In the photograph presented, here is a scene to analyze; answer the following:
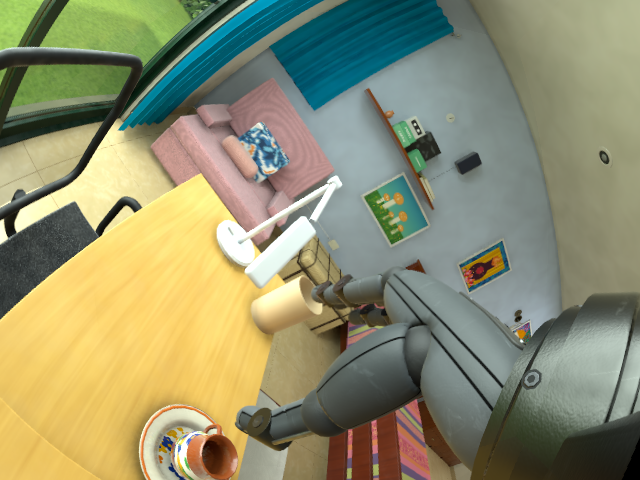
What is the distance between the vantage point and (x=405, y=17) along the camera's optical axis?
6.342ft

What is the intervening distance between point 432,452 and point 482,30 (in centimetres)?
635.3

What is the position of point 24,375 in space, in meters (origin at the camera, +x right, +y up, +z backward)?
(-0.354, -0.162, -0.188)

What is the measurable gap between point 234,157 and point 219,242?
1.458 meters

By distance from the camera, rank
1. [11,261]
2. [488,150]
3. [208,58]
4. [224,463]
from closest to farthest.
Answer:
[224,463] < [11,261] < [208,58] < [488,150]

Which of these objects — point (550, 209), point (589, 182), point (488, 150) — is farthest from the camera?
point (550, 209)

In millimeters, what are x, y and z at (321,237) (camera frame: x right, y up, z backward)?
(15, 26, -2988)

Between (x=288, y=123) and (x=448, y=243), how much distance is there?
6.695 feet

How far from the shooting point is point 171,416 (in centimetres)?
34.3

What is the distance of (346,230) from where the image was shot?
293.7 centimetres

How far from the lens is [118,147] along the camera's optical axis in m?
1.477

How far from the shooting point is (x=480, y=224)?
2.803 metres

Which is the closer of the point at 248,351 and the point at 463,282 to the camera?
the point at 248,351

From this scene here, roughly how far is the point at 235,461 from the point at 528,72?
300.7 centimetres

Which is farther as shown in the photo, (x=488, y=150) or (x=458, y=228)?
(x=458, y=228)

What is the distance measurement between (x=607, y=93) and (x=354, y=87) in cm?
205.7

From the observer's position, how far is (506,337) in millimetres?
61

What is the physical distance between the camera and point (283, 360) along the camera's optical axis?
2.043m

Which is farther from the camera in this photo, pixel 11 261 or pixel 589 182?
pixel 589 182

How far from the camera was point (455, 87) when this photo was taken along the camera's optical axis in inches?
87.72

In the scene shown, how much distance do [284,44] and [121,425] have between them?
8.809 feet

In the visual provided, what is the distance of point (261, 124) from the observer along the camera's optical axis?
2061 millimetres

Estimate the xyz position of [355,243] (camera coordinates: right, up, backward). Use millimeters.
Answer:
(368, -36, -2995)
